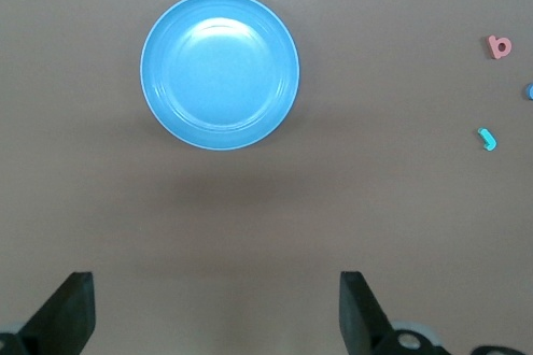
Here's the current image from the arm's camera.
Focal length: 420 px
Prompt: fingers to the blue plate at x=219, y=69 how far
Response: Approximately 39.5 centimeters

